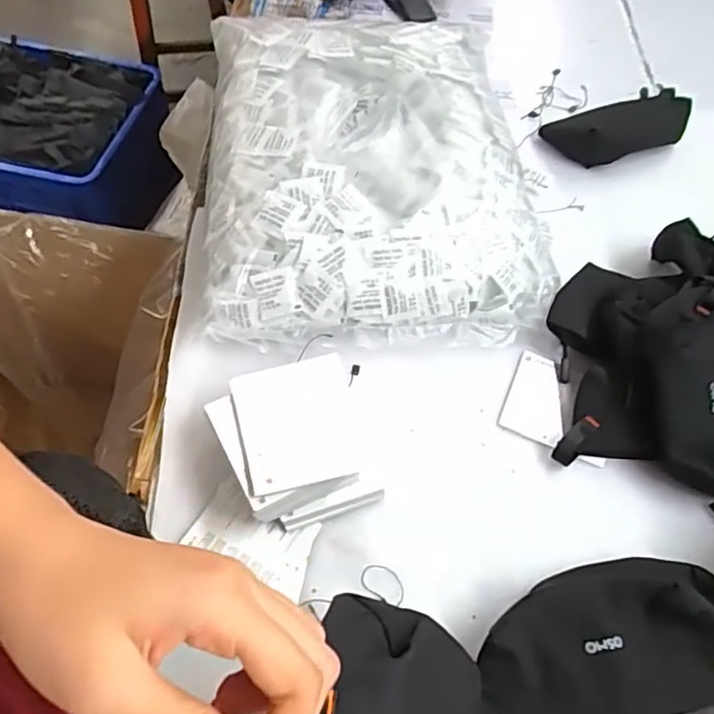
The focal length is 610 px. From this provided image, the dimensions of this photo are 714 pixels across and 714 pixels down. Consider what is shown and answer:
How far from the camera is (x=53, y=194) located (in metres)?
1.363

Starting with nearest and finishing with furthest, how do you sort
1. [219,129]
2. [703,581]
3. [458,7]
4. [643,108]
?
1. [703,581]
2. [219,129]
3. [643,108]
4. [458,7]

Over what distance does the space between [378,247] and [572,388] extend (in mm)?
241

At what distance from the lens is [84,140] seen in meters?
1.383

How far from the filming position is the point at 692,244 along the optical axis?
2.079ft

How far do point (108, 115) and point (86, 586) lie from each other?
1478mm

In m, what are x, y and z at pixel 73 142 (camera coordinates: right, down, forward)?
(-0.632, -0.479, 1.354)

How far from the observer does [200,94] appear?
4.000ft

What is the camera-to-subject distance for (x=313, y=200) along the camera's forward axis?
58.2 centimetres

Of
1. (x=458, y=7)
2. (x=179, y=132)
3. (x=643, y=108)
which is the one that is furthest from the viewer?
(x=179, y=132)

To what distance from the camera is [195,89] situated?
122.3cm

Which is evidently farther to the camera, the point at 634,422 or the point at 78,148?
the point at 78,148

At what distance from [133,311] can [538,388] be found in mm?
599

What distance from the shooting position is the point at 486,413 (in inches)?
22.94

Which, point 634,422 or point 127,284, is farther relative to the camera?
point 127,284

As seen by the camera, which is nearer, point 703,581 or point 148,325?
point 703,581

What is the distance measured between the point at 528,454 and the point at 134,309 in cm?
61.0

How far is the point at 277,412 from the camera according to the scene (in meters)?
0.516

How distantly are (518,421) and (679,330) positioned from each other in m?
0.159

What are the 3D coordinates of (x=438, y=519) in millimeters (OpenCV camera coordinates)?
(71, 142, 530)

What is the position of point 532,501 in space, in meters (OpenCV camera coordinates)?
(0.158, 0.130, 0.547)

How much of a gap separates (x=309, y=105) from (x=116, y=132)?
38.48 inches

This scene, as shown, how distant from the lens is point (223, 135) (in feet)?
2.130
